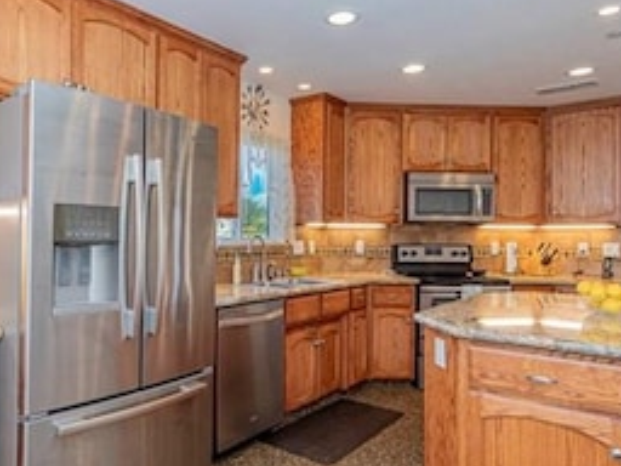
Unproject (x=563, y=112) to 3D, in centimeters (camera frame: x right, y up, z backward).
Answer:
(210, 104, -521)

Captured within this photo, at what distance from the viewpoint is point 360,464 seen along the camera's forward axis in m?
3.11

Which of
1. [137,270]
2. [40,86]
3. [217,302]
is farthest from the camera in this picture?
[217,302]

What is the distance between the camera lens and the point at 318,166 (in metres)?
4.73

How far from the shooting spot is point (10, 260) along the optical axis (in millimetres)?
1819

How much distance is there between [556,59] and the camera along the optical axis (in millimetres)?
3940

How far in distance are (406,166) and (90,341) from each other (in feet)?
12.0

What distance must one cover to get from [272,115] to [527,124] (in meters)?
2.29

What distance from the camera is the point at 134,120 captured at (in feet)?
6.93

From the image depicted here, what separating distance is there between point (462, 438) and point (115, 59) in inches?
91.7

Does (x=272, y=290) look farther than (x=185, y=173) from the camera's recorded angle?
Yes

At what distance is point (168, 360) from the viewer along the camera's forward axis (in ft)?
7.53

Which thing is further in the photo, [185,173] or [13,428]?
[185,173]

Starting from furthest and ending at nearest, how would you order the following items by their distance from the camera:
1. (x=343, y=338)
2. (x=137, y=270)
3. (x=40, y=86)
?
1. (x=343, y=338)
2. (x=137, y=270)
3. (x=40, y=86)

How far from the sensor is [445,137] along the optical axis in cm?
518

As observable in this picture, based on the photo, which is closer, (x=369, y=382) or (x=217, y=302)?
(x=217, y=302)

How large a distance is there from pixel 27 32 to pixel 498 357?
92.1 inches

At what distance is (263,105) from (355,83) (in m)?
0.74

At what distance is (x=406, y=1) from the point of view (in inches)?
113

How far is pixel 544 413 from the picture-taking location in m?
2.11

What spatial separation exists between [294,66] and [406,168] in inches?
64.0

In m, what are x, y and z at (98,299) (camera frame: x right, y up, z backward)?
(-0.84, -0.26, -2.06)

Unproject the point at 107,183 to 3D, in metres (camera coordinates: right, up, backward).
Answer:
(-0.79, 0.19, -2.02)
